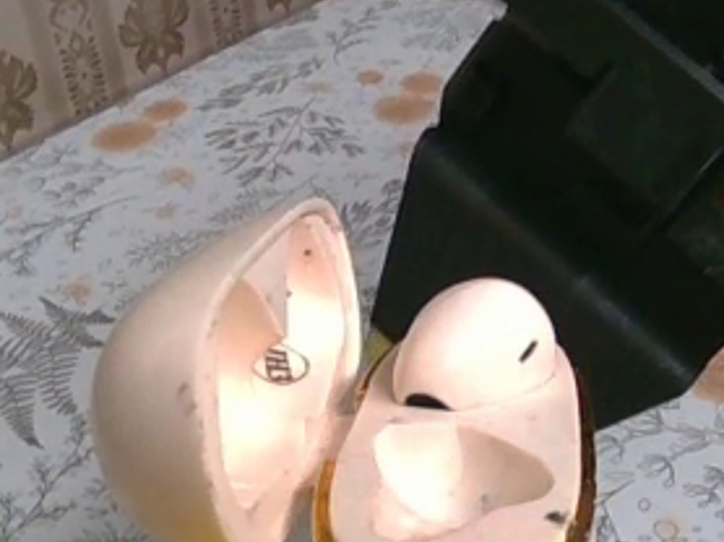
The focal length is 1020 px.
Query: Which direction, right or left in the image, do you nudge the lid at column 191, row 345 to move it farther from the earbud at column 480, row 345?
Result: left
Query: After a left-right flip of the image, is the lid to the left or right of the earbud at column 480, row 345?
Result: right
